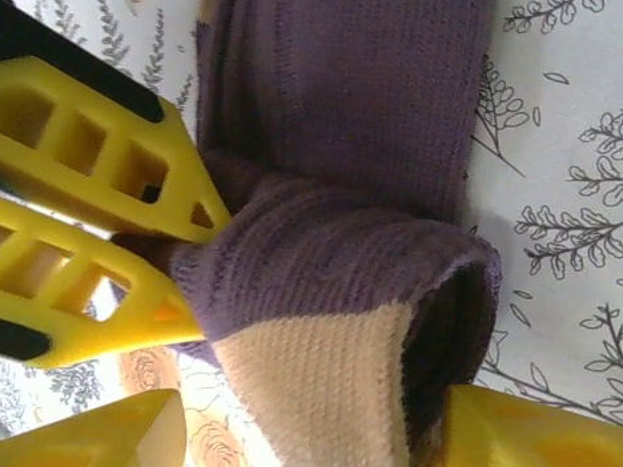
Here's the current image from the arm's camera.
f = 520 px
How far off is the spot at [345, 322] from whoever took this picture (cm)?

7.8 cm

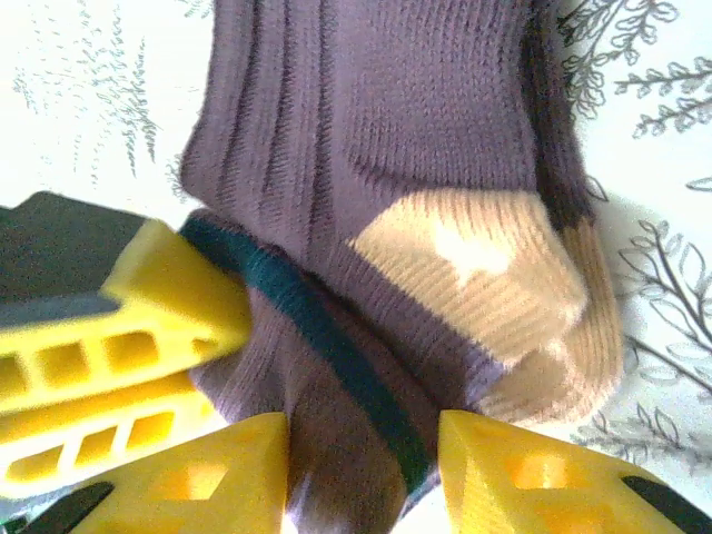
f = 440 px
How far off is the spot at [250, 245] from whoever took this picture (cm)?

11.5 cm

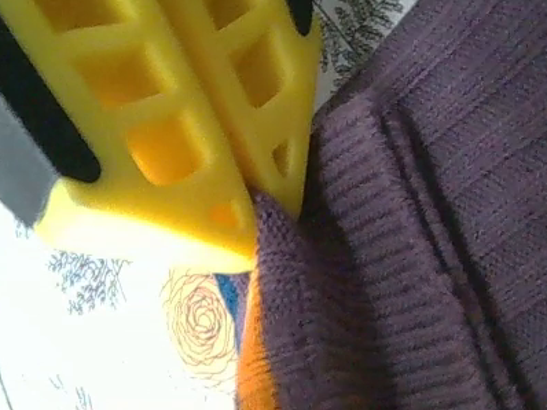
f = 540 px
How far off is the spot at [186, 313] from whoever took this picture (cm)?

15.2 cm

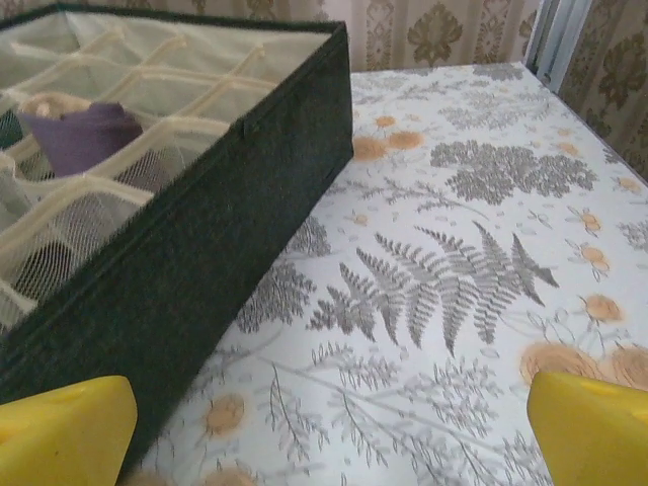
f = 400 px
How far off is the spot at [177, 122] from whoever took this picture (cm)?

24.5 cm

